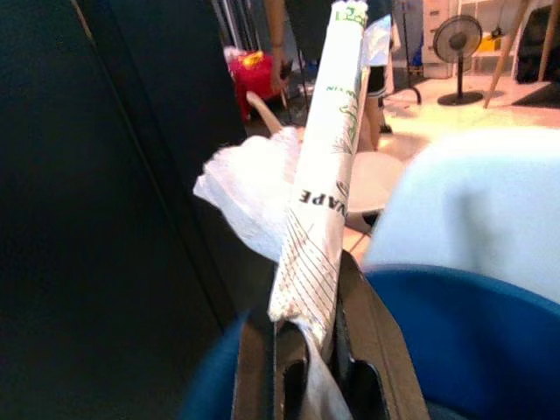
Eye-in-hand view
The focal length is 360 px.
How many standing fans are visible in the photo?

There is one standing fan visible.

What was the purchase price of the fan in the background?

The photo cannot show that.

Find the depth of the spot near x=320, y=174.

9.1 cm

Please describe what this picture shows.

A dark gripper holds a crumpled white wrapper with printed lettering above a blue, rounded object, with a room containing a fan and other items in the background.

